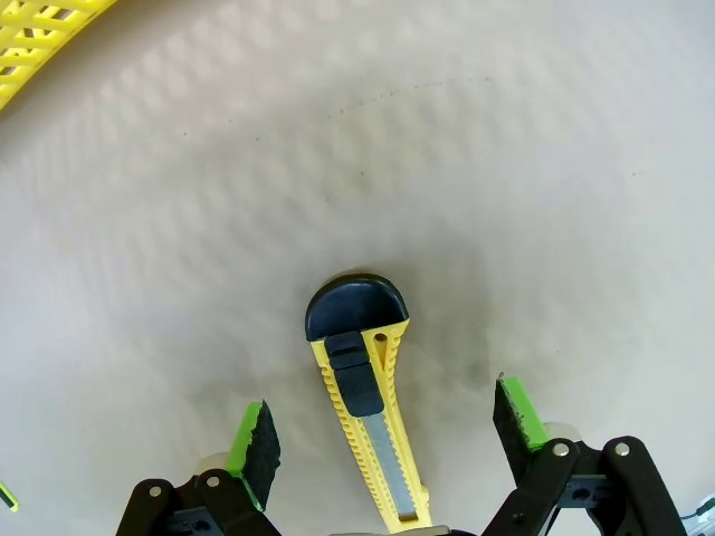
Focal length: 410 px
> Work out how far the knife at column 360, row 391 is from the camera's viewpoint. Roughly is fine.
It's about 14 centimetres away.
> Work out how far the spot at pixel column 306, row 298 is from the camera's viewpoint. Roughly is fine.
It's about 15 centimetres away.
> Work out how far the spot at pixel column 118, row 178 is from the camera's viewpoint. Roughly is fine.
It's about 14 centimetres away.
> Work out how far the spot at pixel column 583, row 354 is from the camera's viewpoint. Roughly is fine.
It's about 15 centimetres away.
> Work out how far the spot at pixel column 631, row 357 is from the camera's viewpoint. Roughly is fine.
It's about 15 centimetres away.
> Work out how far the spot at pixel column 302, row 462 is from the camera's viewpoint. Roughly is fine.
It's about 17 centimetres away.
